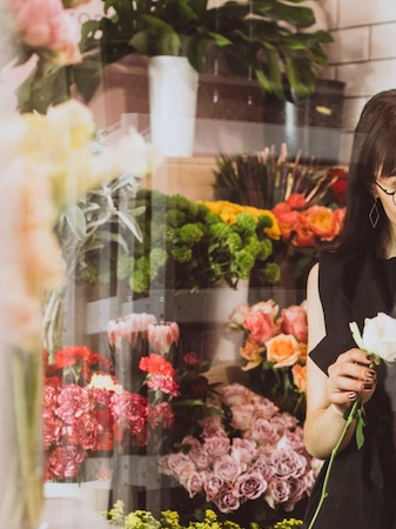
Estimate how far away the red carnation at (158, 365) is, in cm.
103.2
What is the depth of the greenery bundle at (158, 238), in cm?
101.1
